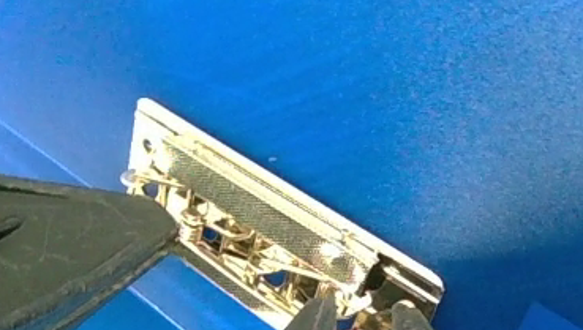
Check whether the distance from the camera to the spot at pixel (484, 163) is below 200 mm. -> Yes.
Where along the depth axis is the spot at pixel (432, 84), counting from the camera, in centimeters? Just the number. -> 13.8
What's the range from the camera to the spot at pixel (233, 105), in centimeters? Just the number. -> 17.0
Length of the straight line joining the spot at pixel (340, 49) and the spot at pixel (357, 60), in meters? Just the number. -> 0.005
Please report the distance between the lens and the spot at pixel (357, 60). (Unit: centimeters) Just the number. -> 14.9
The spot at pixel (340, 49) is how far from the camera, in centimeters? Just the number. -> 15.1
